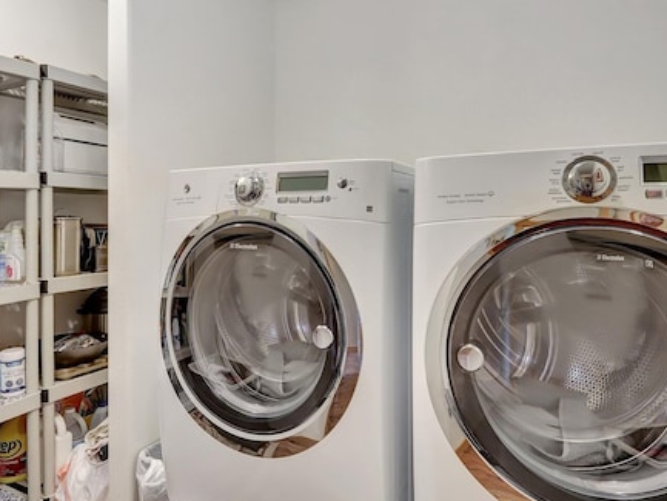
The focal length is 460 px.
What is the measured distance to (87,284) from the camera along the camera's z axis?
1866 mm

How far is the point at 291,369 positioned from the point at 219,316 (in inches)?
9.9

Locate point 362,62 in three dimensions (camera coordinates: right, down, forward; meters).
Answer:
(0.12, -0.79, 1.88)

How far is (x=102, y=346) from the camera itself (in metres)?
2.00

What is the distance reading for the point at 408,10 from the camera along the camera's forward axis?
178 cm

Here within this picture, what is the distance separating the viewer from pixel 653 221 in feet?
2.55

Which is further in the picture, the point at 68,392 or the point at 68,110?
the point at 68,110

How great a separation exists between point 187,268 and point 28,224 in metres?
0.86

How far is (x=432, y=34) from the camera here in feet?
5.73

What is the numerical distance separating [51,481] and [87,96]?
5.06 ft

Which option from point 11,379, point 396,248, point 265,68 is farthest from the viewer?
point 265,68

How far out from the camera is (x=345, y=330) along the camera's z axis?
1.02 metres

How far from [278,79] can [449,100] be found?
2.65 feet

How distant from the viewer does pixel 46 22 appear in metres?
2.05

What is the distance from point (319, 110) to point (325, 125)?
0.25 ft

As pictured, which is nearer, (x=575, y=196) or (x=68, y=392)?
(x=575, y=196)

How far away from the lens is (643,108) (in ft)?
4.81

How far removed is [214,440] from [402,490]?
1.55 feet

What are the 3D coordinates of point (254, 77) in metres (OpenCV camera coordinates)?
(-0.34, -0.75, 1.95)

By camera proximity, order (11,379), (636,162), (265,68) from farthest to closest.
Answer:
(265,68)
(11,379)
(636,162)

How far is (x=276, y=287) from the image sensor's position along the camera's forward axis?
1.18m

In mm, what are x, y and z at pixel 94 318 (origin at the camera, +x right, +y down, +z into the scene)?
(-1087, 305, 2133)

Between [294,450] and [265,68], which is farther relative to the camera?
[265,68]
